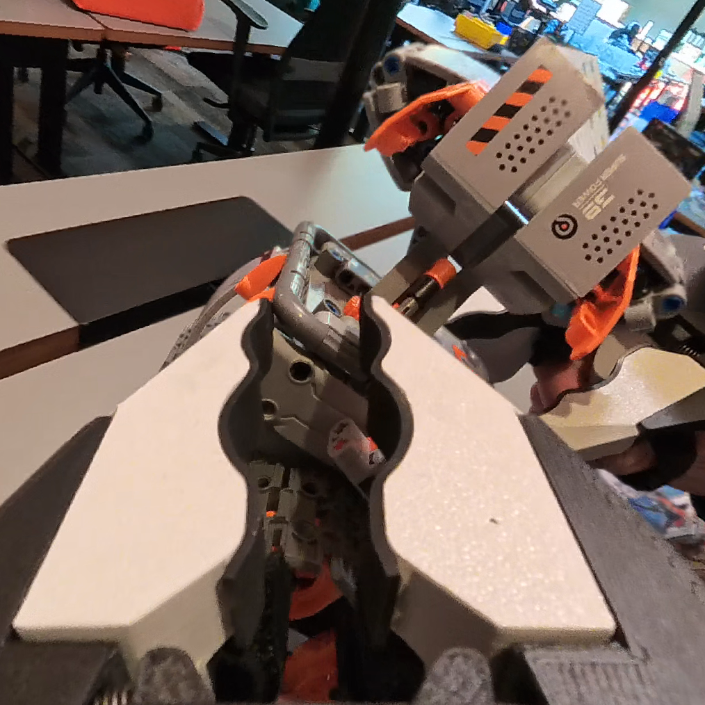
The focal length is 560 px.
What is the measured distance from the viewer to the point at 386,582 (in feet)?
0.231

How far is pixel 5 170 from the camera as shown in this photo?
1.937 meters

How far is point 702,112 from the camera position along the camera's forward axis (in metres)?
3.620

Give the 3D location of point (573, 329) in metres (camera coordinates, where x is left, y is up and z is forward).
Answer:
(-0.063, 0.006, 0.164)

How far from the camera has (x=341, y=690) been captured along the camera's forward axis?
156 mm

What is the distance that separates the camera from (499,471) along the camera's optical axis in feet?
0.277

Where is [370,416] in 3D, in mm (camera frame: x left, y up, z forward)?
(-3, -13, 109)

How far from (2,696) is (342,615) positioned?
0.397 ft

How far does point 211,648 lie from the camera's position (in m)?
0.071

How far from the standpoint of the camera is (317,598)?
16.0cm

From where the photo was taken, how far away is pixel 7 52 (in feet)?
4.702

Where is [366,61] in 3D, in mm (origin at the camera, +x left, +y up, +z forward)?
(-19, 460, 900)

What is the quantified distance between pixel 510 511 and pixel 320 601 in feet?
0.332

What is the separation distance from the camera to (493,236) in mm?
150
